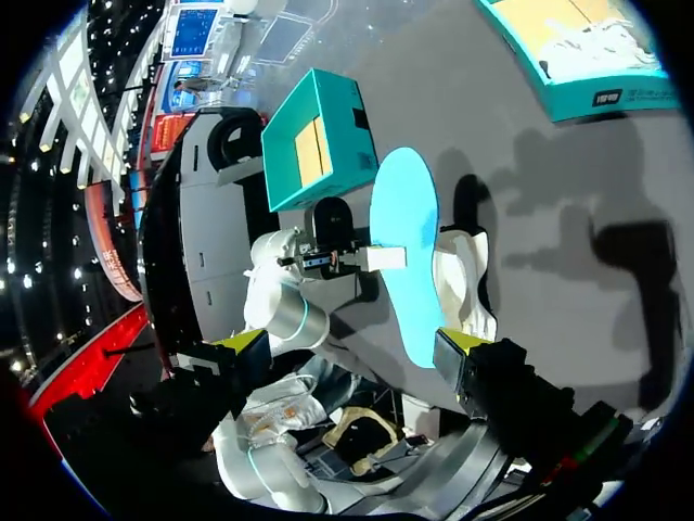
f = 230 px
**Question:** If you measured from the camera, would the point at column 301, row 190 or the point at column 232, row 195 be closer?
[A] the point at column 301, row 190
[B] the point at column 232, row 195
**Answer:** A

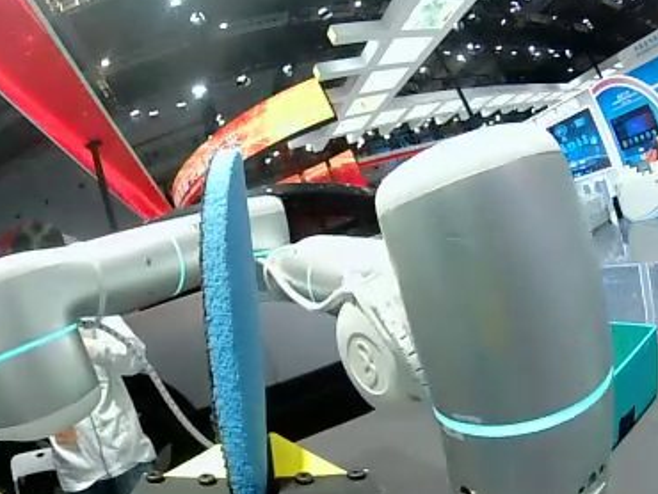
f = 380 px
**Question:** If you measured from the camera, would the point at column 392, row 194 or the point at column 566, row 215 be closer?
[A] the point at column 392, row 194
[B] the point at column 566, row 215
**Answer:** B

